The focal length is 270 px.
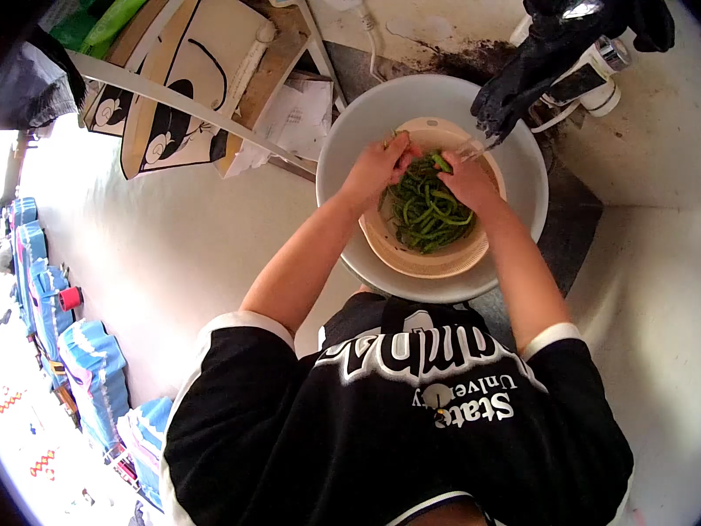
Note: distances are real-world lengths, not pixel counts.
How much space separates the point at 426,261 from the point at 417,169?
183mm

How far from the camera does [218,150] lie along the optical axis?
19.86 inches

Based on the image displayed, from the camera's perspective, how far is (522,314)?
28.9 cm

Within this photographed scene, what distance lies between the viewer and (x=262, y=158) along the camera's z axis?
0.765 m

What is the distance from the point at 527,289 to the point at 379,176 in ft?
0.773

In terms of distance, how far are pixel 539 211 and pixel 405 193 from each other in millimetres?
258

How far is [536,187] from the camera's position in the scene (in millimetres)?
374

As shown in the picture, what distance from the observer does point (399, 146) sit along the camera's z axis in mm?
318

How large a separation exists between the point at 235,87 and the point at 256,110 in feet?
0.265

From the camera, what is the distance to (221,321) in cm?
28.6

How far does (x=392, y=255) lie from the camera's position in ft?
1.496

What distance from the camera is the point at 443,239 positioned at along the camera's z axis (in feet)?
1.646

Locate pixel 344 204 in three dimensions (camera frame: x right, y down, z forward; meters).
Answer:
(-0.008, -0.071, 0.321)

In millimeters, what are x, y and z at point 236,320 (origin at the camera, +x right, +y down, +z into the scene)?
(-132, 65, 286)

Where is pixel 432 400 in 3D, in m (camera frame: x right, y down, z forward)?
(0.067, 0.115, 0.196)

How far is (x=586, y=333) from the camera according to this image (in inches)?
15.43
